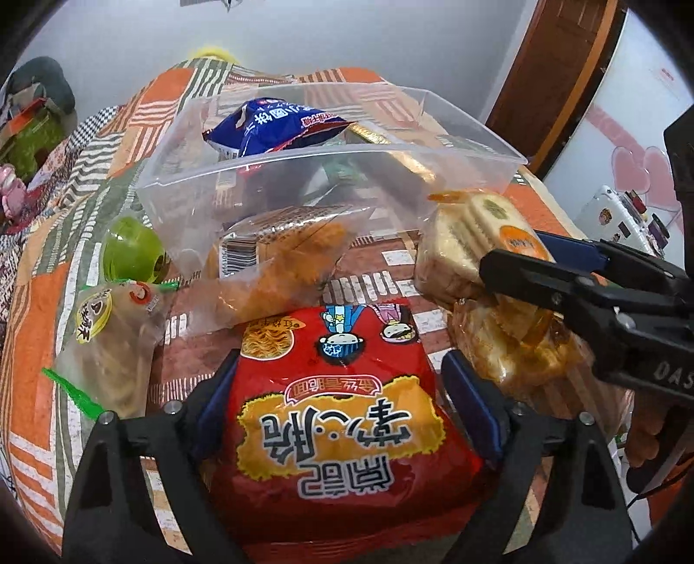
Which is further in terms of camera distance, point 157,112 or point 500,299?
point 157,112

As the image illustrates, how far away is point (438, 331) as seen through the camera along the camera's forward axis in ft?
0.460

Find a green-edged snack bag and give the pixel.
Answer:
(109, 347)

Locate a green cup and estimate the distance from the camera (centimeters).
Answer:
(130, 256), 13.2 centimeters

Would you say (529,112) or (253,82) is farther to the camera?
(529,112)

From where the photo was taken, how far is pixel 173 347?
5.00 inches

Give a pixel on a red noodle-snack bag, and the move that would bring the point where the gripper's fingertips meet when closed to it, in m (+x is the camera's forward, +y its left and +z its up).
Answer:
(343,417), offset (-0.054, 0.001, -0.008)

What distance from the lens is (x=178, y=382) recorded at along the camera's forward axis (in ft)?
0.379

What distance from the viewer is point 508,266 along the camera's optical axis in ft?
0.317

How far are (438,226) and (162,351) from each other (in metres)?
0.176

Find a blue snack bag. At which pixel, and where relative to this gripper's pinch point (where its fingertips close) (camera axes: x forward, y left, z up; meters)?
(278, 126), offset (0.017, 0.045, 0.135)

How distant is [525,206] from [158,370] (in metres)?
0.353

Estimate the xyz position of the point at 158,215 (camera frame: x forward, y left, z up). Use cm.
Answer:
(11.0, 9.8, 3.4)

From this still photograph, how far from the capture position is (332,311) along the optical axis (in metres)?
0.116

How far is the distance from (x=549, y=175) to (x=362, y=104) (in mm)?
1258

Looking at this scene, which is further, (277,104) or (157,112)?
(157,112)

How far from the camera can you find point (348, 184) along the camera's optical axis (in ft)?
0.460

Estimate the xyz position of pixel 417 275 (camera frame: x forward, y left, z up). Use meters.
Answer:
(0.156, -0.041, 0.003)

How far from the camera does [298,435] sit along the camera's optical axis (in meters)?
0.070

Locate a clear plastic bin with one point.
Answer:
[456, 143]

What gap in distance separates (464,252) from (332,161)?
0.275 ft

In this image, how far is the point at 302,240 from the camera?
0.107m
